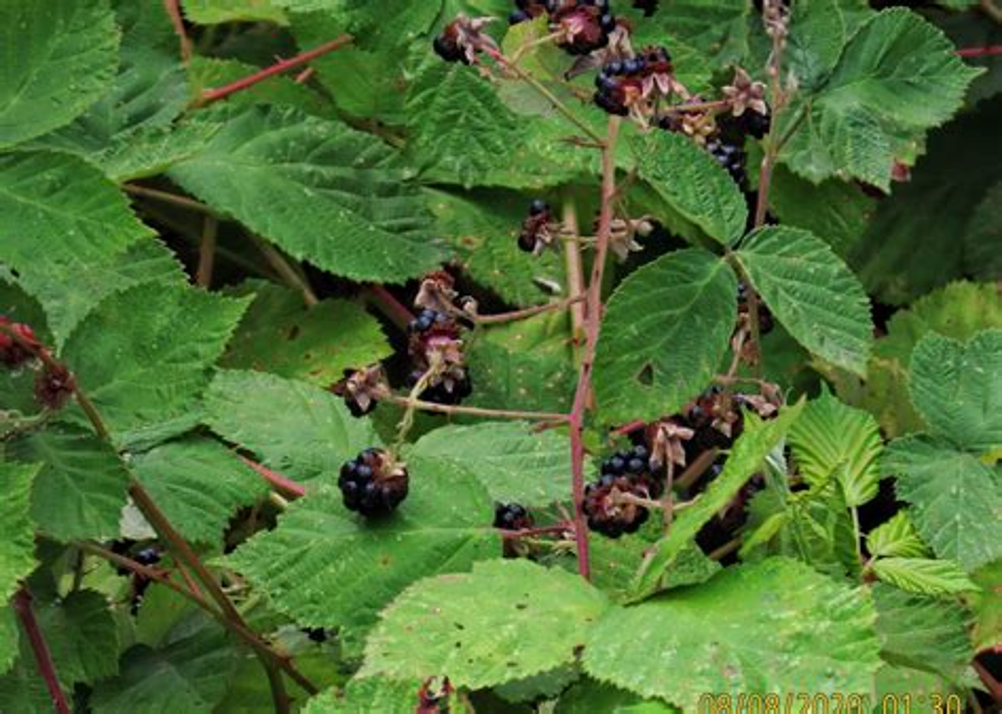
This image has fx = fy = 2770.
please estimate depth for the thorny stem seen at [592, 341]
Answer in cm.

Approximately 74.3 cm

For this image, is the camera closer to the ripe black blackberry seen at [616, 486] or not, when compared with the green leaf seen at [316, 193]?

Yep

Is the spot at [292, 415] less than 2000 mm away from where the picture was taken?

Yep

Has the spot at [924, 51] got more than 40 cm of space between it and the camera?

Yep

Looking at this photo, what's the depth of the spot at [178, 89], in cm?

Approximately 94.8 cm

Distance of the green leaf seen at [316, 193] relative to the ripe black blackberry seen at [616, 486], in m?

Approximately 0.259 m

